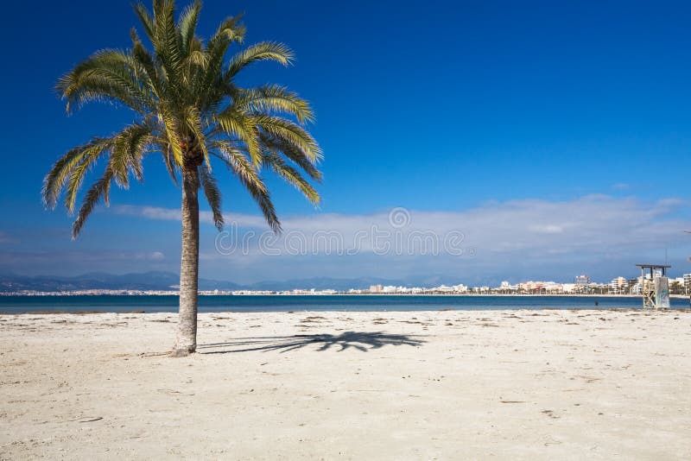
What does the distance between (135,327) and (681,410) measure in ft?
76.5

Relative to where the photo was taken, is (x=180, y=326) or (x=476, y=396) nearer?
(x=476, y=396)

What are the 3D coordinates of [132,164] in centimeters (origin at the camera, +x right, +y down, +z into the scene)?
(-596, -185, 1396)

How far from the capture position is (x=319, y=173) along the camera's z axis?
15328mm

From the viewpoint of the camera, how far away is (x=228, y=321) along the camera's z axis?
29.3 m

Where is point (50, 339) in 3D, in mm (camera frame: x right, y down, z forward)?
(-10961, 4060, 18531)

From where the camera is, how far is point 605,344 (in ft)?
53.5

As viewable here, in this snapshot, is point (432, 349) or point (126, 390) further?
point (432, 349)

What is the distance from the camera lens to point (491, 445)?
5629mm

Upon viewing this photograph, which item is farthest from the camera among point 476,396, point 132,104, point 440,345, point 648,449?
point 440,345

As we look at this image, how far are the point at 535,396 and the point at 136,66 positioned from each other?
12286 mm

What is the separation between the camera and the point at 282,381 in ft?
33.1

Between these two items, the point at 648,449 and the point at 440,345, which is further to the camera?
the point at 440,345

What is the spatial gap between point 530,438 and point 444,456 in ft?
4.38

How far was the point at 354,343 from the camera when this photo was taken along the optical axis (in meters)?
17.1

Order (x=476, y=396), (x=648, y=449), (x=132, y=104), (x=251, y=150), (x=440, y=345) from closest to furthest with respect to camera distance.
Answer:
(x=648, y=449) < (x=476, y=396) < (x=251, y=150) < (x=132, y=104) < (x=440, y=345)

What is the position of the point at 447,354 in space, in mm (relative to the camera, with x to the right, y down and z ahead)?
(2880, 3487, 14031)

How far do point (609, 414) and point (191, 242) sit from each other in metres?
10.7

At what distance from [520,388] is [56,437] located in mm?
7384

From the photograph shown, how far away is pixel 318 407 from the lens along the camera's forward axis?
774 cm

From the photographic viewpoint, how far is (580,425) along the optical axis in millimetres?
6488

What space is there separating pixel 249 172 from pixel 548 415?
27.9 ft

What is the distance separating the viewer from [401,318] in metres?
33.4
